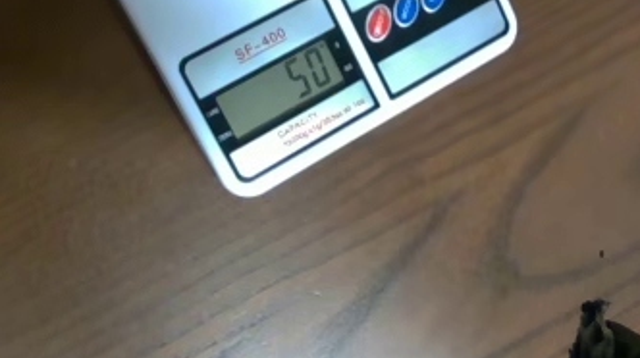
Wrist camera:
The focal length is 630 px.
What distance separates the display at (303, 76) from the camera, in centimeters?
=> 25.5cm.
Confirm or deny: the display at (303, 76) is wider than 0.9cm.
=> Yes.
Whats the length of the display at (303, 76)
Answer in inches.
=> 2.0in.
